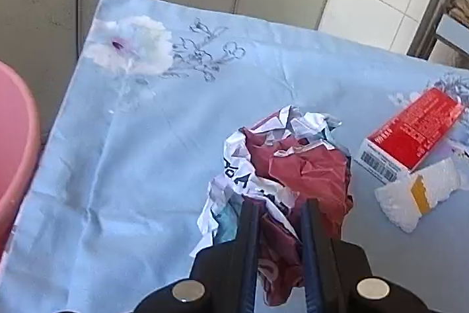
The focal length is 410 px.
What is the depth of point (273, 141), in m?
0.15
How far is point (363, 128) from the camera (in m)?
0.33
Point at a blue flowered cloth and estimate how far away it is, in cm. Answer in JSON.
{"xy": [164, 81], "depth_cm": 30.9}
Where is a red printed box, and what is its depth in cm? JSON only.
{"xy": [396, 150], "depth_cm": 28.3}
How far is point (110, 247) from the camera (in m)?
0.19
